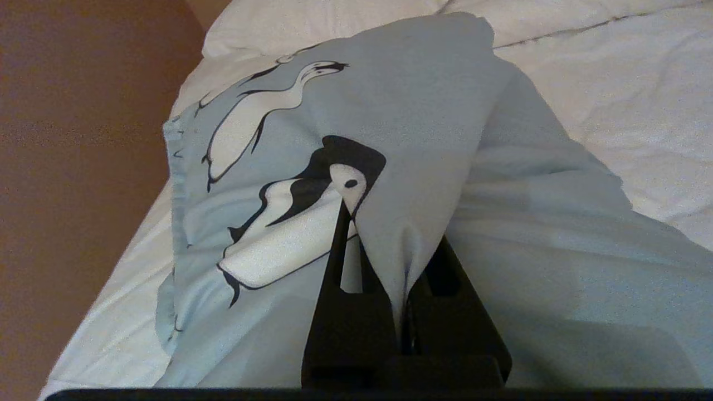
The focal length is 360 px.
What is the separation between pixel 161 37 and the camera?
188.4 cm

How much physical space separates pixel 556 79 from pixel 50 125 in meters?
1.709

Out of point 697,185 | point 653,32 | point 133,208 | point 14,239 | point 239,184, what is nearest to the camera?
point 239,184

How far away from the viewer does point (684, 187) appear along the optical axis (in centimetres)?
53.1

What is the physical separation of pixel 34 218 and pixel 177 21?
1299 millimetres

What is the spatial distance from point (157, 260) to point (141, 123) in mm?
1278

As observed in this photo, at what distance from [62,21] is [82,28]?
0.253 ft

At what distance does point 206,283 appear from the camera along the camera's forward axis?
169mm

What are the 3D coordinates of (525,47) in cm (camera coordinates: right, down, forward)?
(37.9, -35.5, 81.8)

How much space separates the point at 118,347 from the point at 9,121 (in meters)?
1.134

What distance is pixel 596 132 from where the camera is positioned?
0.649m

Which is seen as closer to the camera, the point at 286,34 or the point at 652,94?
the point at 652,94

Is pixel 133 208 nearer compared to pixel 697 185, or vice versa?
pixel 697 185

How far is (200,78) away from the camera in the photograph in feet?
3.534

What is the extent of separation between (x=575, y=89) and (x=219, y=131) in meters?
0.752

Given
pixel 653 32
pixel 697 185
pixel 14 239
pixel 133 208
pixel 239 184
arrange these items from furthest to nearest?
pixel 133 208 > pixel 14 239 > pixel 653 32 > pixel 697 185 > pixel 239 184

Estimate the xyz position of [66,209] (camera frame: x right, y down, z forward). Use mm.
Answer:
(-1144, 25, 1387)

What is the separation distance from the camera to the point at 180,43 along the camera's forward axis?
200.6 cm

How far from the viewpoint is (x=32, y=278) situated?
1.264 meters

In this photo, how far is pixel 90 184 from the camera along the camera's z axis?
1.482 meters

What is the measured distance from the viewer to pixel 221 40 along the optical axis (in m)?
1.071

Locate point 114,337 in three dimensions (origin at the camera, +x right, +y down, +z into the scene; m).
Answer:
(-0.450, 0.247, 0.653)
